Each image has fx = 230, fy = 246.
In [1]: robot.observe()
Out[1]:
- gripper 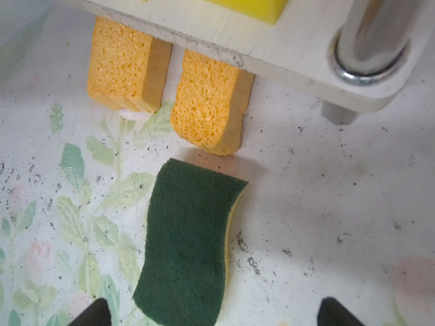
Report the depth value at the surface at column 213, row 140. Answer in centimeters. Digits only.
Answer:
16.2
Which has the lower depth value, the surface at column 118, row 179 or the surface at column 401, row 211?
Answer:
surface at column 401, row 211
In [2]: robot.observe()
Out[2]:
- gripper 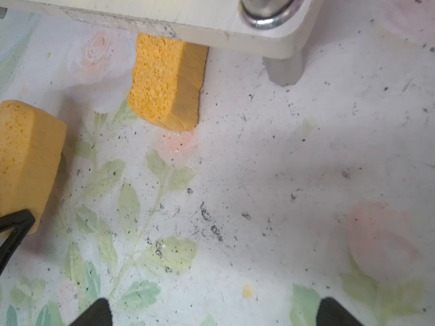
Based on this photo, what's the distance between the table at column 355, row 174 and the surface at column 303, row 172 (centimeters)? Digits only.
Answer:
3.1
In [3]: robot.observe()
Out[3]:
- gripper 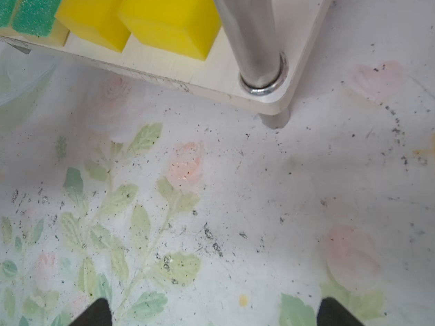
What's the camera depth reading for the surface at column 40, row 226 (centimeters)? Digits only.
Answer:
29.8
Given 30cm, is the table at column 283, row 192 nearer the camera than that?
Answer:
Yep.
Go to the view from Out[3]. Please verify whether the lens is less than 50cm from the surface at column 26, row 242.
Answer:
Yep.
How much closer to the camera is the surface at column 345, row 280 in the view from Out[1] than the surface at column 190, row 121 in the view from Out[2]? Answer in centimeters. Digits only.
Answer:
4.0
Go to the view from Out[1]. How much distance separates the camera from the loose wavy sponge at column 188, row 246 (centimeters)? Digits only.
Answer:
16.5
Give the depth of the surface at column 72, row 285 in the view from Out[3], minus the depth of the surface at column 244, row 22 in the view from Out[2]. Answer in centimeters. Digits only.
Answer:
13.7
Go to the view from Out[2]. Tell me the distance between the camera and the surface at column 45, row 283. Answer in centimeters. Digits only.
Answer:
23.8
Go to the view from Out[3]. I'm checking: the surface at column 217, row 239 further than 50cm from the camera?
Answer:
Nope.
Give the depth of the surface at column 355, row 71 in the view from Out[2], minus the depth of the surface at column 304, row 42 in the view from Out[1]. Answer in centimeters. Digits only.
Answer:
3.8
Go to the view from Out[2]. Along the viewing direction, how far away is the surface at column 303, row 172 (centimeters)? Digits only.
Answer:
15.8
